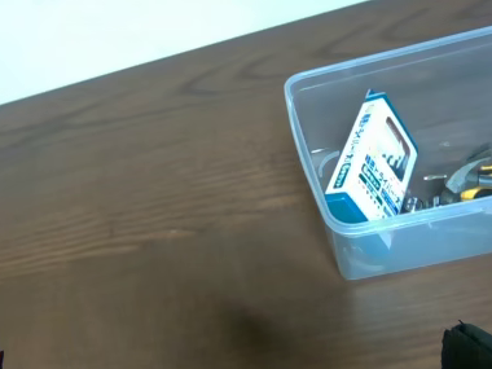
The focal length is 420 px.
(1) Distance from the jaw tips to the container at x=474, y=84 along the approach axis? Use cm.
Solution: Around 35.8 cm forward.
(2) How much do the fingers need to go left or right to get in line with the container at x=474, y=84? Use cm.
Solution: Roughly 24.2 cm right for the container at x=474, y=84.
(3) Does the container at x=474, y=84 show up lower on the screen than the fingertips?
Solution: No.
